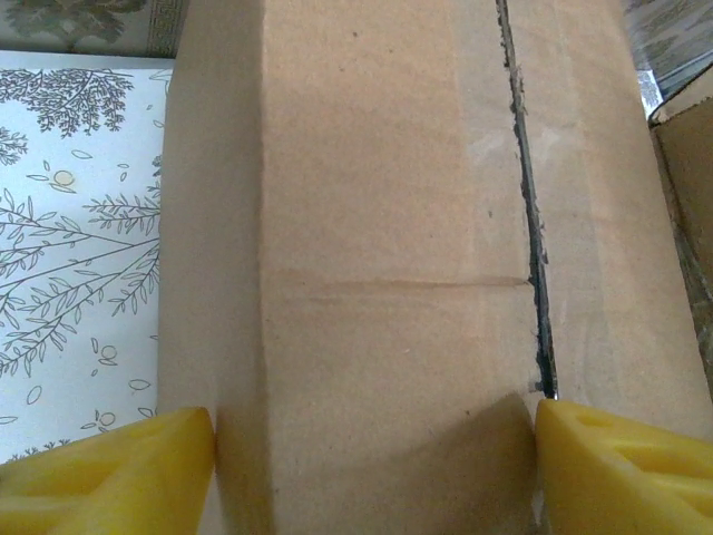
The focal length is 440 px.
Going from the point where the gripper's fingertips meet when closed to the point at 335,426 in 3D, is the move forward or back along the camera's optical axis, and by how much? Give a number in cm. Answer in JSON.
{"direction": "back", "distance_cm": 2.1}

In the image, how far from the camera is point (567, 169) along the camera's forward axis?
11.3 cm

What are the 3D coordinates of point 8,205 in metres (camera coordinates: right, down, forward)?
(-0.153, -0.027, 0.187)

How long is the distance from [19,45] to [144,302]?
5.60 inches

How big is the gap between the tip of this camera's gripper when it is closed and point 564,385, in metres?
0.045

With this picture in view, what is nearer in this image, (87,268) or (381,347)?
(381,347)

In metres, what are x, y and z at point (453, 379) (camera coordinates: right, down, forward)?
(0.018, 0.022, 0.085)

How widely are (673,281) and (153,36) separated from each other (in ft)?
0.880

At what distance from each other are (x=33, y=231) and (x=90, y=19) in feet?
0.367

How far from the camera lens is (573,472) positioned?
0.074 m

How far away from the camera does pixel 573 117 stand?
119 millimetres

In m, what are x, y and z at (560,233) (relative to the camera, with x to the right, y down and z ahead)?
(0.049, -0.009, 0.107)

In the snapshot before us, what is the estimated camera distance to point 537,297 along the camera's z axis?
9.9 centimetres

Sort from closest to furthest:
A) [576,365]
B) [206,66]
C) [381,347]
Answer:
1. [381,347]
2. [576,365]
3. [206,66]

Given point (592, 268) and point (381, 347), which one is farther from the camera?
point (592, 268)

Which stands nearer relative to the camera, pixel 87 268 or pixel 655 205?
pixel 655 205

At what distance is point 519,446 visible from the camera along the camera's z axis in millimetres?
90

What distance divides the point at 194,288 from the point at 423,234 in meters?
0.070

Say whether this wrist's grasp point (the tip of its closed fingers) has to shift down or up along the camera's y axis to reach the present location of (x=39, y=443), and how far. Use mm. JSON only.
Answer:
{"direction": "down", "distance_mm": 37}

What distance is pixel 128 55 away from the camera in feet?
0.791

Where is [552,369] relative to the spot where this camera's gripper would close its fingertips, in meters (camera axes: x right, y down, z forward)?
(0.041, -0.012, 0.003)

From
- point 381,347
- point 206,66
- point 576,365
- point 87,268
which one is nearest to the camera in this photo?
point 381,347

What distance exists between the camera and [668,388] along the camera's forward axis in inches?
4.61

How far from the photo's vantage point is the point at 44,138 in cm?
19.9

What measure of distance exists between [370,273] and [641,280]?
0.284ft

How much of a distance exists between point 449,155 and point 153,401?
6.94 inches

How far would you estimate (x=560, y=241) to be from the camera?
106 mm
